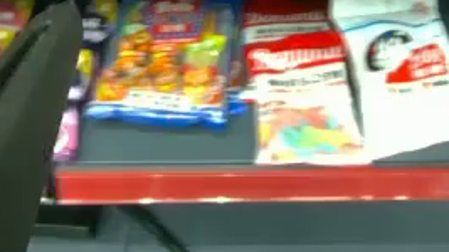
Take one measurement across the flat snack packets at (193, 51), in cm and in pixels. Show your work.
Physical span ≈ 17.3 cm
Endpoints: (105, 48), (243, 54)
Span in pixels = sqrt((243 - 105)^2 + (54 - 48)^2) = 138 px
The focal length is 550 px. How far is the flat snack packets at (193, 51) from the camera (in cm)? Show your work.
Distance from the camera = focal length * physical span / span in pixels = 550 * 17.3 / 138 = 68.9 cm
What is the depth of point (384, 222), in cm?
98.0
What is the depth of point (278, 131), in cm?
62.7
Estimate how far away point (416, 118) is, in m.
0.632
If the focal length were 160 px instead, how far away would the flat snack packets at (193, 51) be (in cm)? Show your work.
Distance from the camera = focal length * physical span / span in pixels = 160 * 17.3 / 138 = 20.1 cm
